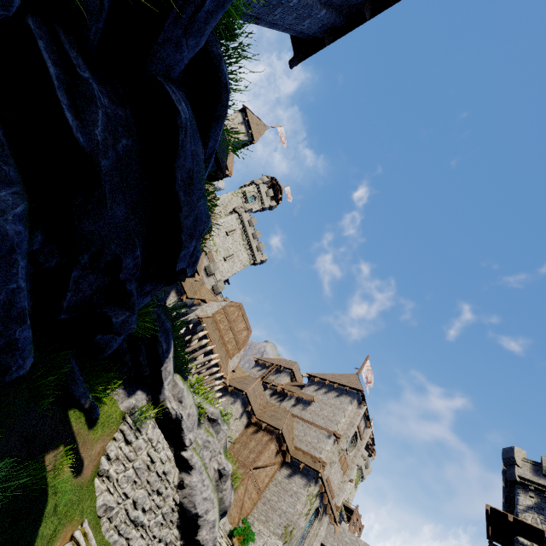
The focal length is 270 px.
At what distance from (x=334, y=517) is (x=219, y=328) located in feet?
62.7

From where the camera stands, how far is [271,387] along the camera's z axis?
3228 centimetres

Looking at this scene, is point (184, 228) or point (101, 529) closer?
point (184, 228)

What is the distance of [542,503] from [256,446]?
24.9m

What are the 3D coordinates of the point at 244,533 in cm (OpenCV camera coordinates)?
(-186, 1696, 1777)

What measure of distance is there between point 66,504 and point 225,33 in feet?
33.7

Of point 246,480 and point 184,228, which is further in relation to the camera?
point 246,480

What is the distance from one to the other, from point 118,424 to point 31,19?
9.65 m

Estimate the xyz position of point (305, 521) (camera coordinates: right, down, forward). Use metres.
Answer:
(2.53, 19.14, 21.02)

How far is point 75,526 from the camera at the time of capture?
22.2 feet

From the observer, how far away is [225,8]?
2881 mm

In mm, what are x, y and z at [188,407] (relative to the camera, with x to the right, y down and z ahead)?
(-3270, 5176, 10516)

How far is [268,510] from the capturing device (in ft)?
67.7

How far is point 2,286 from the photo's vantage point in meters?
2.88

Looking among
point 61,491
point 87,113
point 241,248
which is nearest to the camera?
point 87,113

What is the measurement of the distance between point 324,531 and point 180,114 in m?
30.9

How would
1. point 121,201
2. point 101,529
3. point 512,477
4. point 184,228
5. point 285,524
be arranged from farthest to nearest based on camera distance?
point 512,477
point 285,524
point 101,529
point 184,228
point 121,201

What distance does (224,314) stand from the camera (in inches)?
890

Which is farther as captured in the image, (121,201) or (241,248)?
(241,248)

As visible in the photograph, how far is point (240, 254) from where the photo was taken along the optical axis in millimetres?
50188

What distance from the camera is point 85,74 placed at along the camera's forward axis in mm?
2725

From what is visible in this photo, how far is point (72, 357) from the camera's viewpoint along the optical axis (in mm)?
6586

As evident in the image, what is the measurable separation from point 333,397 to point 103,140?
30.7 meters
